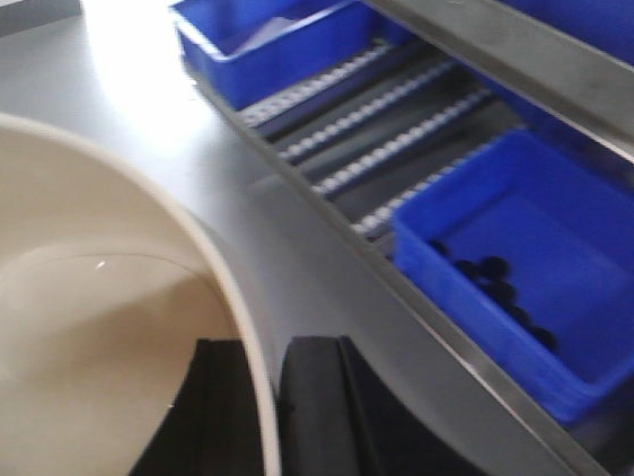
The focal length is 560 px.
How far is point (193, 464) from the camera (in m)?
0.078
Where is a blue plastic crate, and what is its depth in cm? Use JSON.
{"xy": [519, 204], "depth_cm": 137.4}
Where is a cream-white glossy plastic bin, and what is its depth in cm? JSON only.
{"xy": [68, 287], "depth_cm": 17.7}
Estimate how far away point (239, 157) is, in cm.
159.4
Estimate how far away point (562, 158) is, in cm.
109.4
